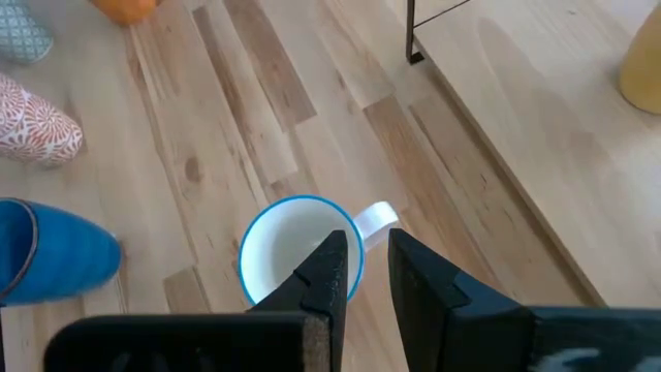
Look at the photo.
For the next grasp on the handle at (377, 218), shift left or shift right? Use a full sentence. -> In the photo, the handle at (377, 218) is found to the right of the gripper.
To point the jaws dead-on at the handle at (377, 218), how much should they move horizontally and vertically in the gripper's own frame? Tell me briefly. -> It's 17 mm to the right and 46 mm down.
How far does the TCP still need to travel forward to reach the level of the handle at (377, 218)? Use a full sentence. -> Only counting the approach direction, the handle at (377, 218) is forward of the fingertip plane by 113 mm.
